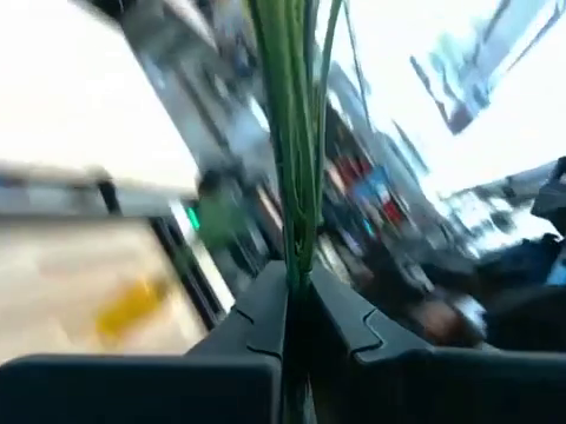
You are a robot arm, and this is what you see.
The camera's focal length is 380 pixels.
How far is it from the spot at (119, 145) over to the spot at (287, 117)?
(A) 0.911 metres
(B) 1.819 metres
(A) 0.911 metres

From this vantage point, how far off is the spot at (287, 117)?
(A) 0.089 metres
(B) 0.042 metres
(A) 0.089 metres

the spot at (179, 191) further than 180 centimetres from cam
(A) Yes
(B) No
(B) No

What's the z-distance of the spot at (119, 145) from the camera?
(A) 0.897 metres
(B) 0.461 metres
(A) 0.897 metres

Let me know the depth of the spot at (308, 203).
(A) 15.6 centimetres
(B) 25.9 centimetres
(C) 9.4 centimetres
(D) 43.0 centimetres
(C) 9.4 centimetres

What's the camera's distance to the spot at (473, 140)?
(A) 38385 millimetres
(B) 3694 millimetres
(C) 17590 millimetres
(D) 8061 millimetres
(B) 3694 millimetres

